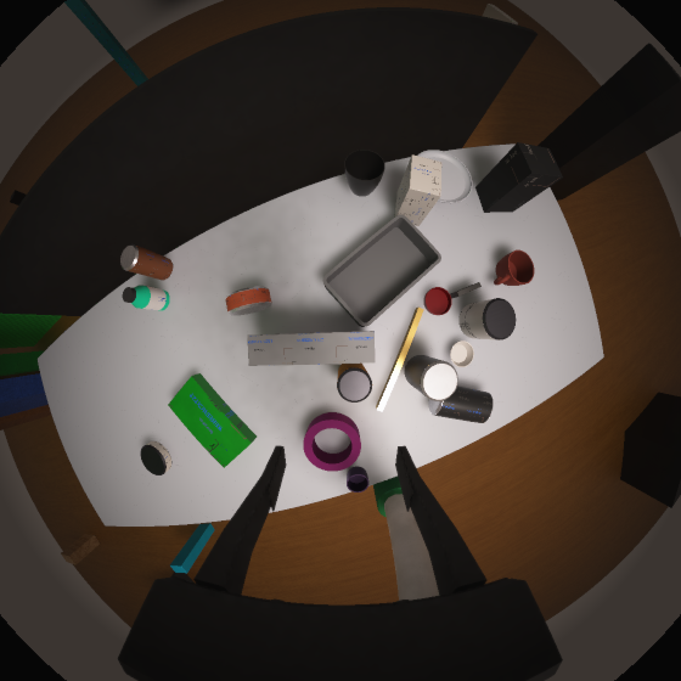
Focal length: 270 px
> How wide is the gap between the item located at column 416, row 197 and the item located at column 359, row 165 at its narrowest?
3.9 cm
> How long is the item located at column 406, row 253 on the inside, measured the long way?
18.9 cm
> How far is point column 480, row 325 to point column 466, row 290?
8.9 cm
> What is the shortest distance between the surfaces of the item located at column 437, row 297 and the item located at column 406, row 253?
2.9 cm
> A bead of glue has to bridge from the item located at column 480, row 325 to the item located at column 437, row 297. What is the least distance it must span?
2.9 cm
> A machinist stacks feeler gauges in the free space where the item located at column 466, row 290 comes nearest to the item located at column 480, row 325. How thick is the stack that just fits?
2.5 cm
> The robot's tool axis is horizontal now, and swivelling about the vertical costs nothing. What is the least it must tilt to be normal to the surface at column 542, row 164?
90 degrees
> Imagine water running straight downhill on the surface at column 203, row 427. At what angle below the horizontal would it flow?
0 degrees
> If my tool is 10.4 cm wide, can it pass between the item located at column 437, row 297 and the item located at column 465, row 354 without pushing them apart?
No
